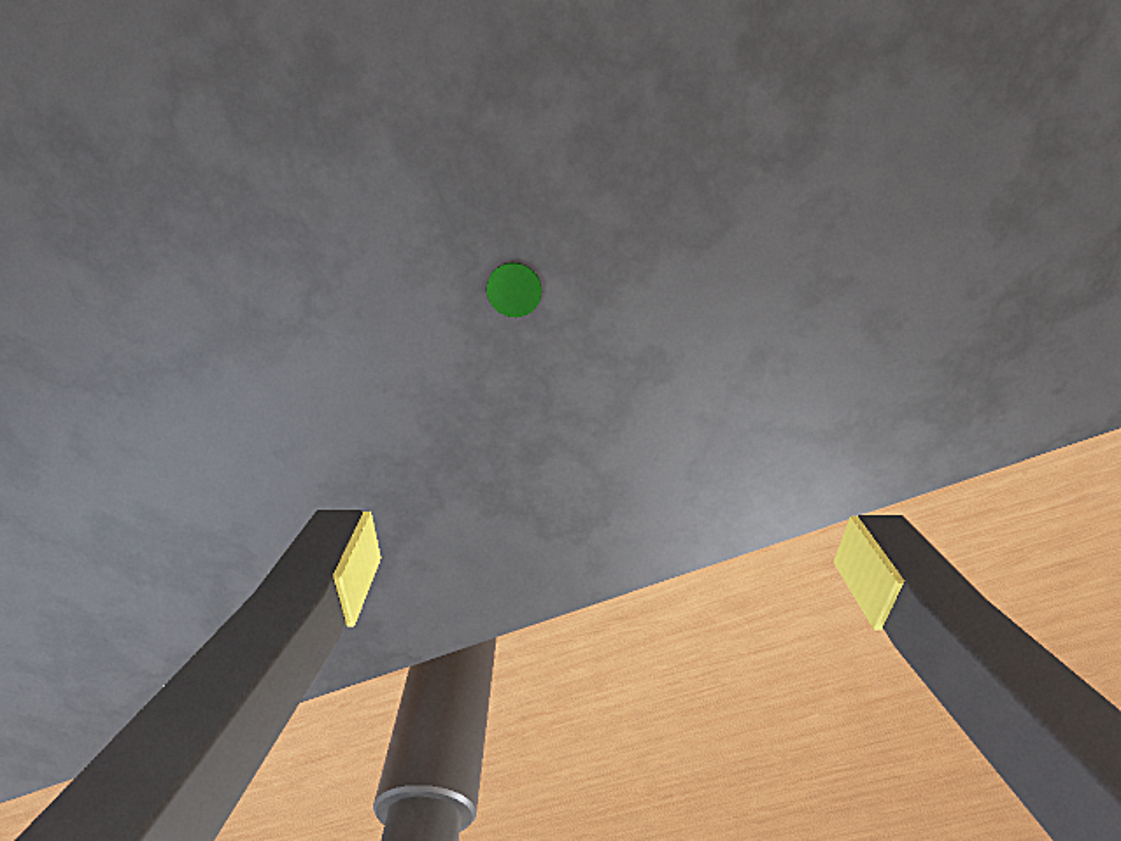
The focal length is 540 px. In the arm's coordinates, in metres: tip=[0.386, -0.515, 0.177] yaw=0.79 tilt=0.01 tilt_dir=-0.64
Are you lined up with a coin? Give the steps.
Coin: pixel (514, 289)
Where the gripper would land: (577, 266)
Offset right in the image ~ -0.030 m
Offset up in the image ~ -0.011 m
Image right, in the arm's axes = (cos(yaw), sin(yaw)) = (cos(0.79), sin(0.79)) = (0.704, 0.710)
Image up, in the arm's axes = (-sin(yaw), cos(yaw)) = (-0.710, 0.704)
Move = offset right * image right + offset up * image up = -0.030 * (0.704, 0.710) + (-0.011) * (-0.710, 0.704) = (-0.013, -0.029) m
Goal = tip + move = (0.386, -0.515) + (-0.013, -0.029) = (0.373, -0.544) m
Length of the move = sqrt((-0.013)**2 + (-0.029)**2) = 0.032 m
Lined up (within 0.02 m)? 0.032 >= 0.02, so no
